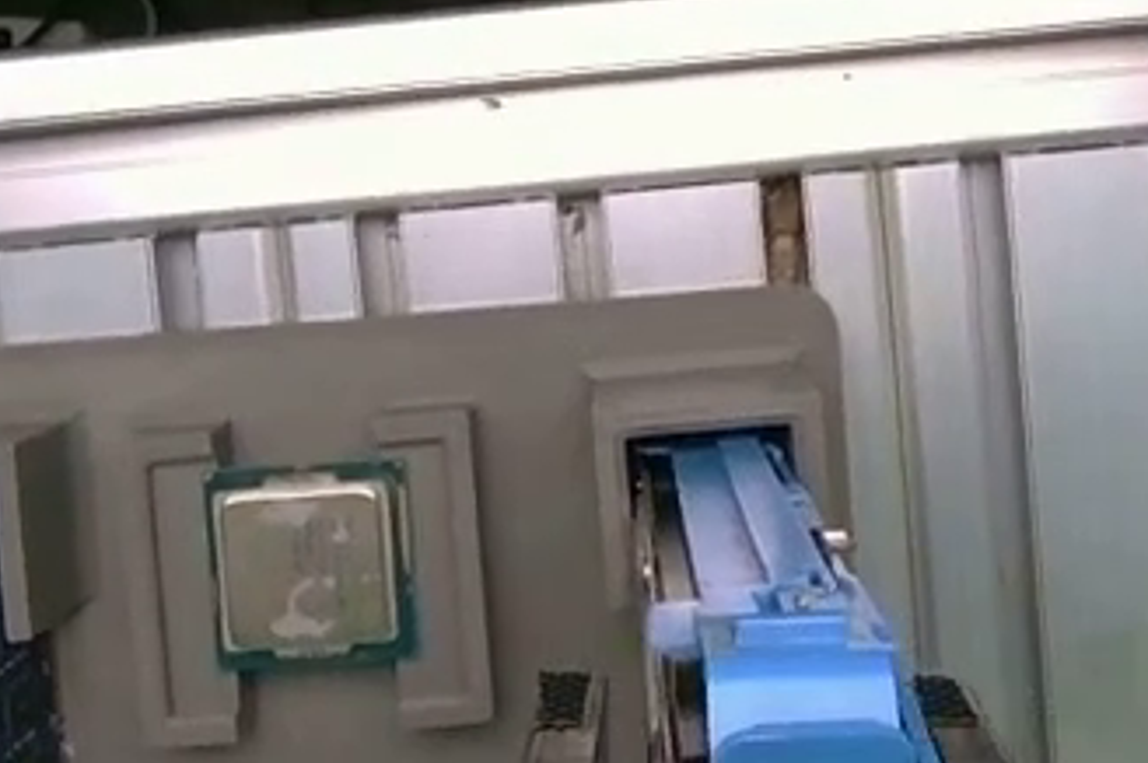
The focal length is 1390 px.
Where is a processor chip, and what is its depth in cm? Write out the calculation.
Pixel: (313, 586)
Edge pixels: (303, 475), (316, 664)
Size in pixels = sqrt((316 - 303)**2 + (664 - 475)**2) = 189 px
Actual size ~ 3.5 cm
Depth = focal length * actual size / size in pixels = 1390 * 3.5 / 189 = 25.7 cm
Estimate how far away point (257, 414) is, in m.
0.262
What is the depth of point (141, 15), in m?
1.095
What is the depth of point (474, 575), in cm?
25.7
